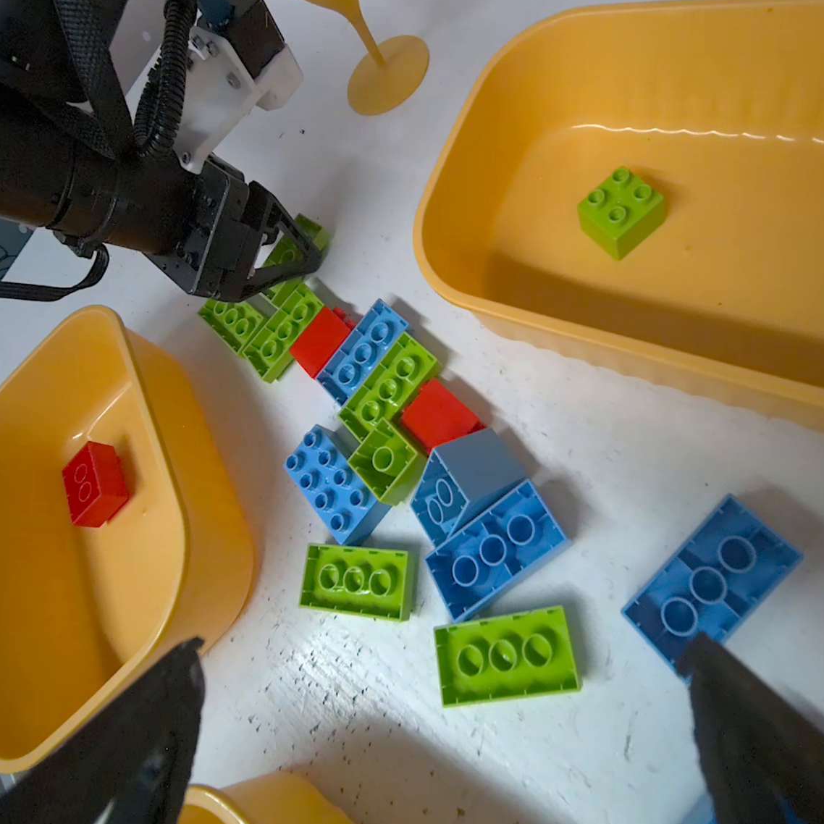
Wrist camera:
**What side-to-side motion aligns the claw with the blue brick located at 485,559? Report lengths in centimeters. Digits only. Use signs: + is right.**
2.0

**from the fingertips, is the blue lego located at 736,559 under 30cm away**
yes

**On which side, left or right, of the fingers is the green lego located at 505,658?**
right

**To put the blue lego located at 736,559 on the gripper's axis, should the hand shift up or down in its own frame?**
down

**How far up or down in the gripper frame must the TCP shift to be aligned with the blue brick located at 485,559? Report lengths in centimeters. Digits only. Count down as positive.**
8.1

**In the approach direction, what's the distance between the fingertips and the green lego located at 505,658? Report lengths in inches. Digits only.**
3.4

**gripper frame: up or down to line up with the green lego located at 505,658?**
down

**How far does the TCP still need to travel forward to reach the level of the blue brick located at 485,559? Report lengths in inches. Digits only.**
4.2

